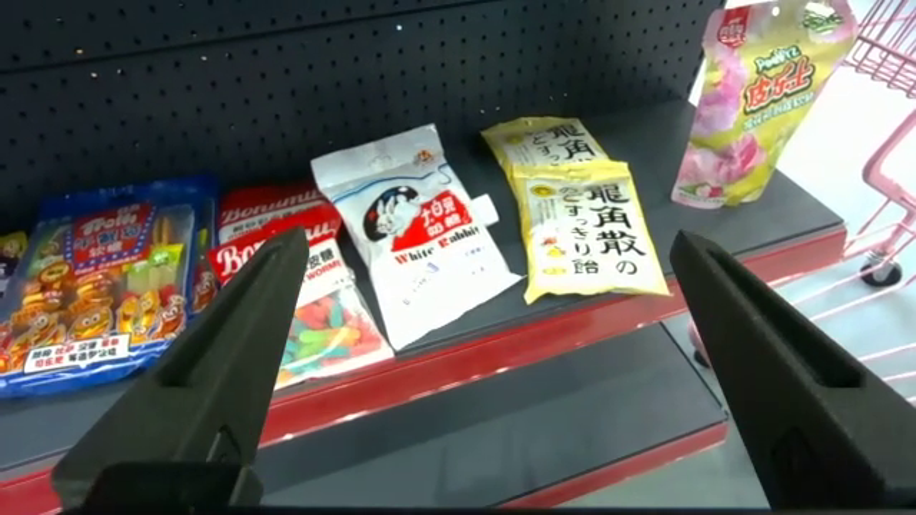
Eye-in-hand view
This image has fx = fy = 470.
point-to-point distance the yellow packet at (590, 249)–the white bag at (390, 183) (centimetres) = 20.6
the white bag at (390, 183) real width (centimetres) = 12.0
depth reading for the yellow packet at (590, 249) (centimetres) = 44.3
